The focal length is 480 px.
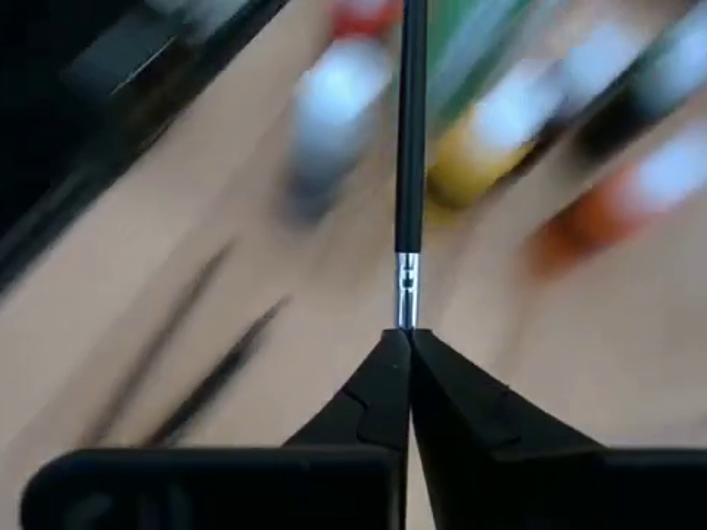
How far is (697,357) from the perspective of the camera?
0.971 ft

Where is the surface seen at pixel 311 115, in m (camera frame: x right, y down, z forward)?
(-0.016, -0.057, 0.184)

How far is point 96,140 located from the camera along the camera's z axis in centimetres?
24.1

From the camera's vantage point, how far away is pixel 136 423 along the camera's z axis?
0.206 m

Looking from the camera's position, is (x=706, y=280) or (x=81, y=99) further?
(x=706, y=280)

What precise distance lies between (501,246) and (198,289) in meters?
0.176

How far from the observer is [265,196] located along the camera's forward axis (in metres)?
0.263

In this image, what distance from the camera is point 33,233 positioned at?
0.737 feet

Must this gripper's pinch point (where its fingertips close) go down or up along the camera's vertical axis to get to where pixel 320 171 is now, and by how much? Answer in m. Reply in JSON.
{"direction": "up", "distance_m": 0.059}

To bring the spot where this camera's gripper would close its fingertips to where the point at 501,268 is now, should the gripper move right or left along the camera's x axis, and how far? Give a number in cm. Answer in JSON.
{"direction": "right", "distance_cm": 7.6}

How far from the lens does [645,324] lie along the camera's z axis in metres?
0.295

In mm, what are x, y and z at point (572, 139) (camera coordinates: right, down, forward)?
(150, -86, 326)

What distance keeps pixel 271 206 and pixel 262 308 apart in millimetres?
58

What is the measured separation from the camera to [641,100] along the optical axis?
0.273 metres

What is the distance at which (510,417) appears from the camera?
0.065 m

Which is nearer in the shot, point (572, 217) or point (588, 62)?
point (588, 62)

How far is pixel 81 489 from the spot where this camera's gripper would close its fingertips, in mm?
80

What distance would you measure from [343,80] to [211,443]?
16.2cm

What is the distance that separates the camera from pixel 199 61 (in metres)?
0.285

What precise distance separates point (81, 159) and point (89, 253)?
0.171 ft

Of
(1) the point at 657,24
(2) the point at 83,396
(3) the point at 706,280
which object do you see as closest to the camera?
(2) the point at 83,396

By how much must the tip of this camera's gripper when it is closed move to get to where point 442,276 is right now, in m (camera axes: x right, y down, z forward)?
(0.039, -0.013, 0.163)

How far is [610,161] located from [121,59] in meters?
0.315

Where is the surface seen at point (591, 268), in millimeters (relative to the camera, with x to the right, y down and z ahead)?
(151, 2, 301)

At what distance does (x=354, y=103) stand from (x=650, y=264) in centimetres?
24.8

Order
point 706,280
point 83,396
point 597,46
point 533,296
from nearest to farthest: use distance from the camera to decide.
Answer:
point 83,396 < point 597,46 < point 533,296 < point 706,280

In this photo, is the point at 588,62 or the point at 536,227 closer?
the point at 588,62
